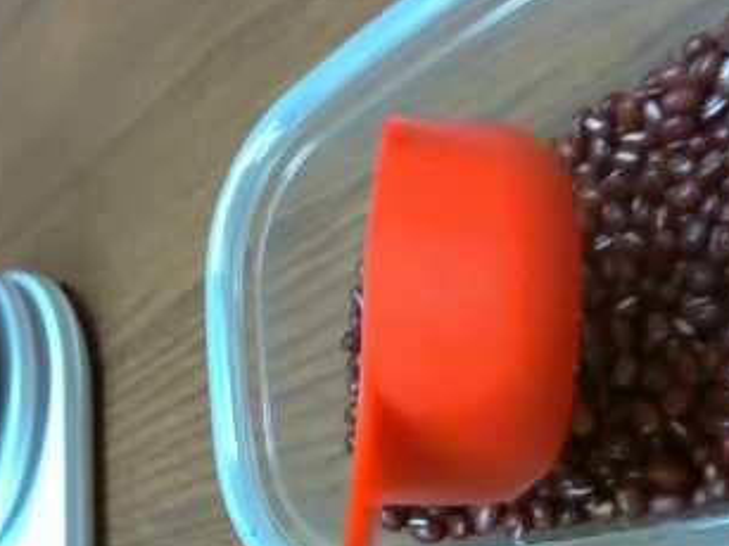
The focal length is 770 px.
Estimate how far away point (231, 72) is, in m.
0.332
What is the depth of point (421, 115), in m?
0.173
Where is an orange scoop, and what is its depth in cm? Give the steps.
Location: (468, 324)
Opposite edges: (359, 405), (567, 420)
Span in the image = sqrt((567 - 359)^2 + (420 - 405)^2) = 209 px
Actual span: about 2.8 cm
Distance = focal length * actual span / span in the image = 770 * 2.8 / 209 = 10.3 cm
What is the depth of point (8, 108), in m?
0.511
